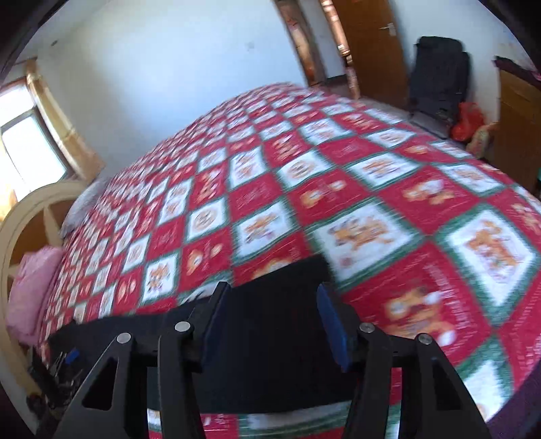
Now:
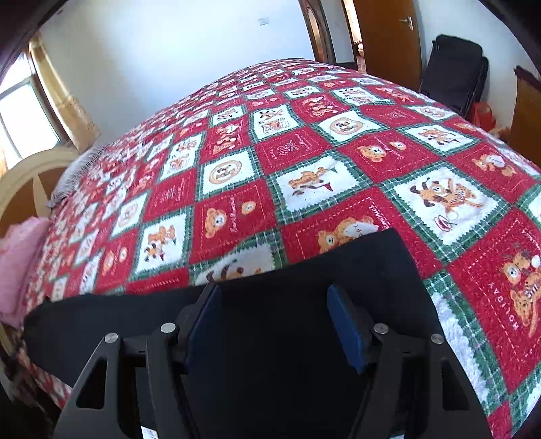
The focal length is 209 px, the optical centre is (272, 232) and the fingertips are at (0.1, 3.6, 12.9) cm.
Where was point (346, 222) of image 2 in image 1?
[271, 262]
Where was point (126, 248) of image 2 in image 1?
[135, 281]
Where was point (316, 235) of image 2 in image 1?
[253, 272]
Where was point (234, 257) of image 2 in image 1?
[203, 288]
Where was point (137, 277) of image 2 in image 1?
[144, 303]
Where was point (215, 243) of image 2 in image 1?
[193, 278]
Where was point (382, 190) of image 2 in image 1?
[305, 233]
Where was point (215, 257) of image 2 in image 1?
[192, 288]
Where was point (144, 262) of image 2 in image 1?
[148, 292]
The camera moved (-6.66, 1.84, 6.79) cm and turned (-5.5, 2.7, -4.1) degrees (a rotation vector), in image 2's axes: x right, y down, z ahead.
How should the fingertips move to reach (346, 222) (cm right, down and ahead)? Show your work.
Match in image 1: (271, 262)
Lens distortion: small
Without the rotation = (271, 262) rotated by (5.5, -2.7, 4.1) degrees = (260, 241)
Shift in x = 260 - 346 = -86 px
Pixels from centre = 260 - 272 = -12 px
Depth = (focal length × move right - pixels from centre × move ahead) / shift = (209 × (-6.66) - (-12) × 6.79) / (-86) = (-1391.94 - (-81.48)) / (-86) = -1310.46 / (-86) = 15.2 cm
Right of the camera ≈ 5.6 cm
Down from the camera ≈ -0.7 cm
Offset = (right, down, depth) - fingertips = (5.6, -0.7, 15.2) - (0.1, 3.6, 12.9) = (5.5, -4.3, 2.3) cm
Would the fingertips close on that exact spot? no
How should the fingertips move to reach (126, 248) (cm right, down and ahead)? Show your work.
Match in image 1: (135, 281)
Lens distortion: too large to triangulate
Depth by eye ≈ 24.2 cm
Right of the camera ≈ -20.7 cm
Down from the camera ≈ 2.3 cm
Offset = (right, down, depth) - fingertips = (-20.7, 2.3, 24.2) - (0.1, 3.6, 12.9) = (-20.8, -1.3, 11.3) cm
Would the fingertips close on that exact spot? no
